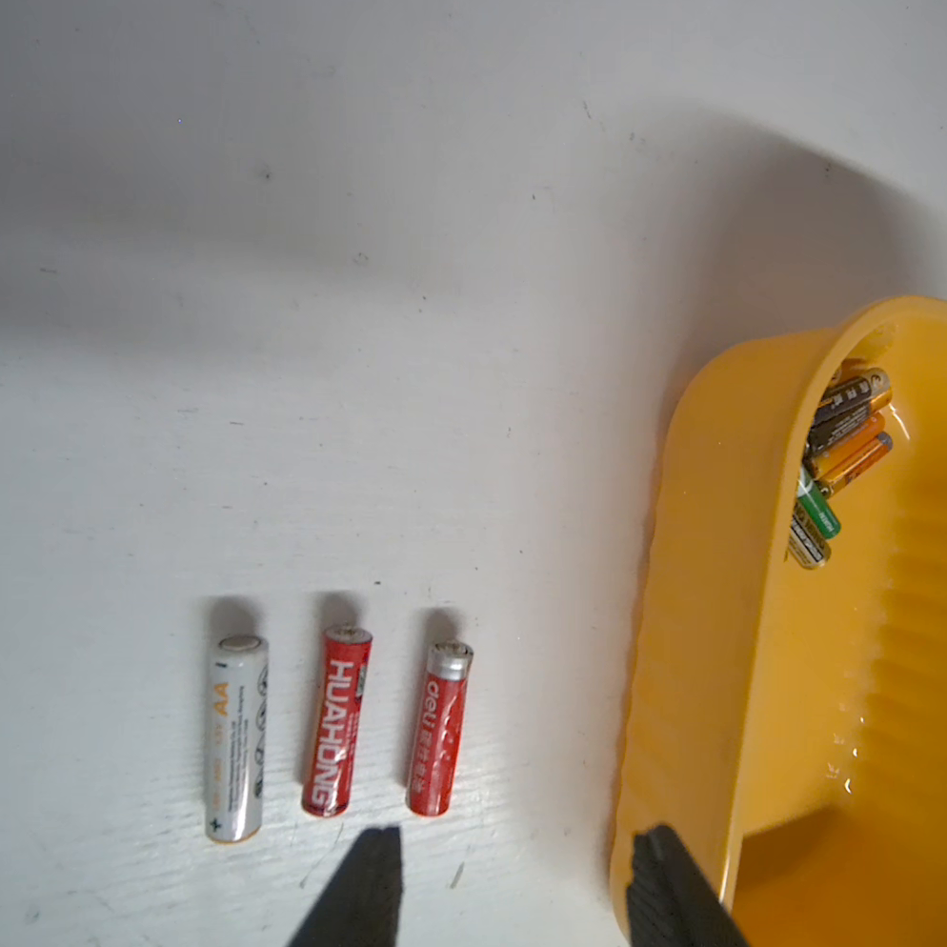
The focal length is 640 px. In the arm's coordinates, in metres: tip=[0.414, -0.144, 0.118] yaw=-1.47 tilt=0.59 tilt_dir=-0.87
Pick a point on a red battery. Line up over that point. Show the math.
Red battery: at (342, 641)
Going straight down, the gripper lands at: (359, 645)
Offset right in the image ≈ -0.004 m
Offset up in the image ≈ 0.001 m
Image right, in the arm's axes = (cos(yaw), sin(yaw)) = (cos(-1.47), sin(-1.47)) = (0.101, -0.995)
Image up, in the arm's axes = (-sin(yaw), cos(yaw)) = (0.995, 0.101)
Move = offset right · image right + offset up · image up = -0.004 · (0.101, -0.995) + 0.001 · (0.995, 0.101) = (0.001, 0.004) m
Target = tip + move = (0.414, -0.144) + (0.001, 0.004) = (0.415, -0.140) m
Length of the move = √(0.001² + 0.004²) = 0.004 m
Lined up already (within 0.02 m)? 0.004 < 0.02, so yes
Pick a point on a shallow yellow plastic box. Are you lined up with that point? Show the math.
Shallow yellow plastic box: at (837, 697)
Going straight down, the gripper lands at: (359, 645)
Offset right in the image ≈ 0.213 m
Offset up in the image ≈ -0.065 m
Image right, in the arm's axes = (cos(yaw), sin(yaw)) = (cos(-1.47), sin(-1.47)) = (0.101, -0.995)
Image up, in the arm's axes = (-sin(yaw), cos(yaw)) = (0.995, 0.101)
Move = offset right · image right + offset up · image up = 0.213 · (0.101, -0.995) + (-0.065) · (0.995, 0.101) = (-0.043, -0.218) m
Target = tip + move = (0.414, -0.144) + (-0.043, -0.218) = (0.371, -0.362) m
Length of the move = √((-0.043)² + (-0.218)²) = 0.222 m
Lined up (within 0.02 m)? 0.222 ≥ 0.02, so no
